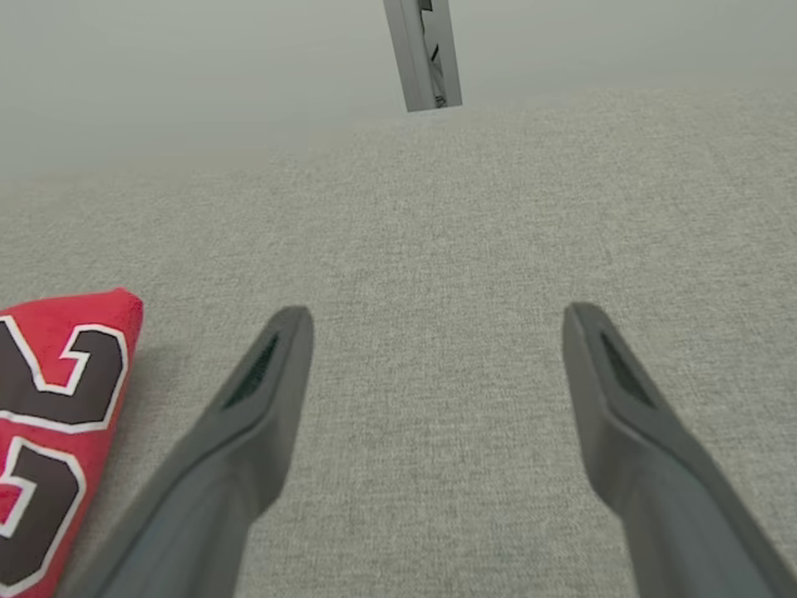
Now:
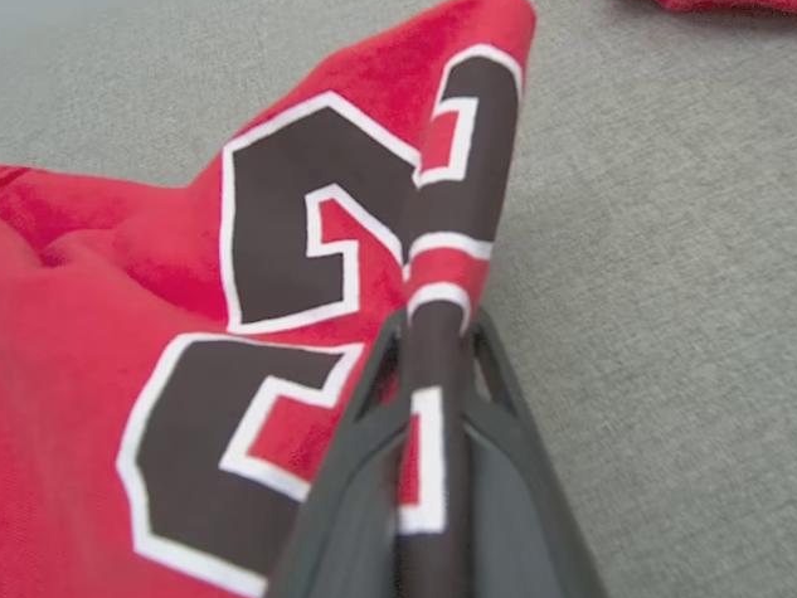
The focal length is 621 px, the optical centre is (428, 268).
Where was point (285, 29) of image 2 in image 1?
[634, 245]
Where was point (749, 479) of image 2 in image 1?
out of view
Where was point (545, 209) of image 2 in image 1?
out of view
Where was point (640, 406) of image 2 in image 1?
out of view
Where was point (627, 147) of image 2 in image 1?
out of view
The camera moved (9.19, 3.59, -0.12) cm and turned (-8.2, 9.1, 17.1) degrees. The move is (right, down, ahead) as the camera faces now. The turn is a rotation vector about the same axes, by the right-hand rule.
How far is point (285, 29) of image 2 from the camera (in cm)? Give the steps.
Same point in image 1: (634, 245)
Lens distortion: small
Corrected for the turn = (634, 245) rotated by (8.2, -9.1, -17.1) degrees = (505, 114)
Shift in x = 505 - 285 = 220 px
Pixels from centre = 505 - 428 = 77 px
Depth = (focal length · move right - pixels from centre · move ahead) / shift = (621 · 9.19 - 77 · (-0.12)) / 220 = (5706.99 - (-9.24)) / 220 = 5716.23 / 220 = 26.0 cm
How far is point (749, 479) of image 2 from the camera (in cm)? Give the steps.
Same point in image 1: out of view, so can't triangulate
Estimated depth ≈ 12.0 cm
